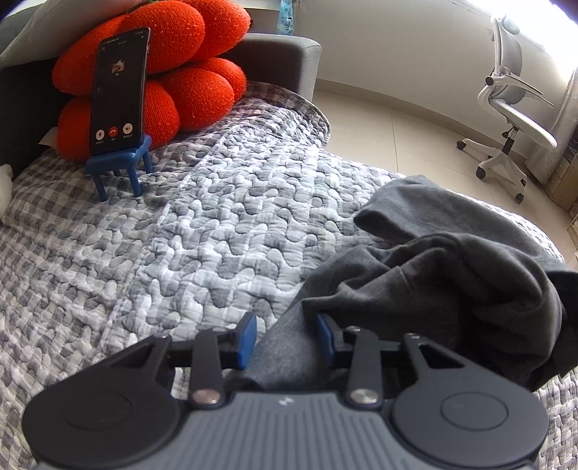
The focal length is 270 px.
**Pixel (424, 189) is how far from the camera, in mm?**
Approx. 200 mm

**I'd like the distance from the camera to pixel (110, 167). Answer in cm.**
Approx. 24.3 cm

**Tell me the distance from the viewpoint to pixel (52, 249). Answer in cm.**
Approx. 22.3 cm

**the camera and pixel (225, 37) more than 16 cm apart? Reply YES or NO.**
YES

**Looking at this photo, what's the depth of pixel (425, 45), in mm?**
Approx. 1220 mm

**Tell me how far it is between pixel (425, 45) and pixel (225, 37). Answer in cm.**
Approx. 176.0 cm

